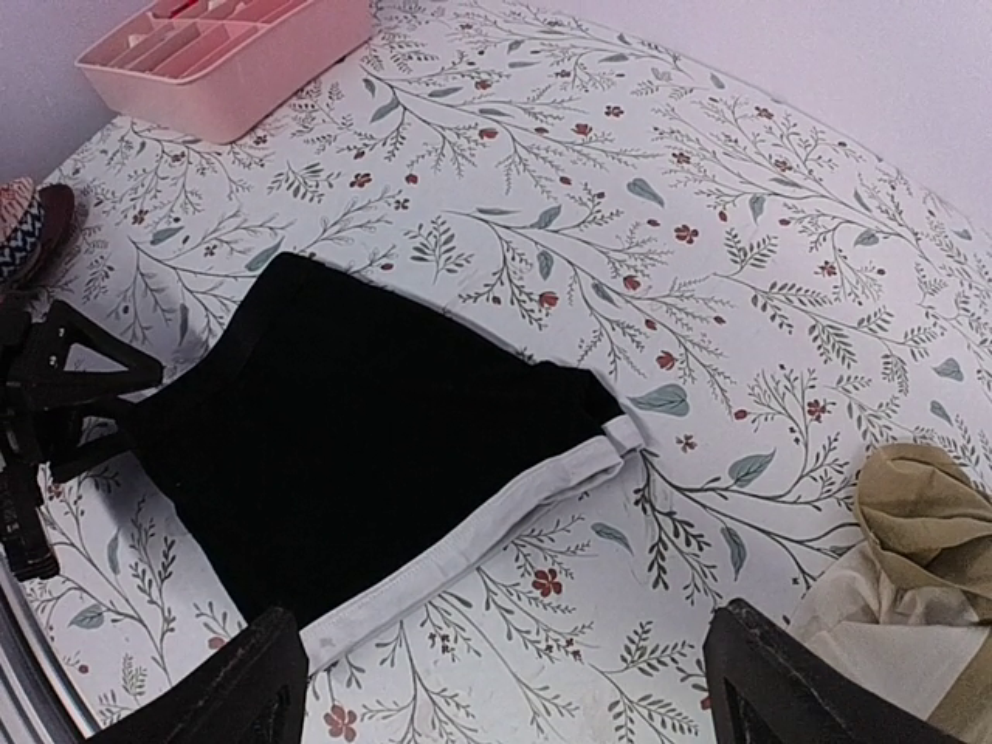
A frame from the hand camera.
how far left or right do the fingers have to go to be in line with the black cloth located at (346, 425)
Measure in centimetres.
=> From here, 8.1 cm to the left.
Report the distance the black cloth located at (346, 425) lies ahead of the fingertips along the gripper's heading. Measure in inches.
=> The black cloth located at (346, 425) is 6.6 in ahead.
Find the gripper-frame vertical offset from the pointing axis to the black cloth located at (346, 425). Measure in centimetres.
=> The gripper's vertical error to the black cloth located at (346, 425), expressed in its own frame, is 5.4 cm down.
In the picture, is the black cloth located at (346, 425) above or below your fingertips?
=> The black cloth located at (346, 425) appears above the fingertips in the picture.
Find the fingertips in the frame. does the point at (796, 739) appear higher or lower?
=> In the frame, the point at (796, 739) appears lower than the fingertips.
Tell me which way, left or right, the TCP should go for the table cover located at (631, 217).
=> Right, no doubt.
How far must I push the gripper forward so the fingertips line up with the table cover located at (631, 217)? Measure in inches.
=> It's 11.3 in.
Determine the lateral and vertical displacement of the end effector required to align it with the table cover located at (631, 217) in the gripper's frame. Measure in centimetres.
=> The in-plane displacement from the gripper axis to the table cover located at (631, 217) amounts to 8.9 cm to the right and 3.5 cm up.
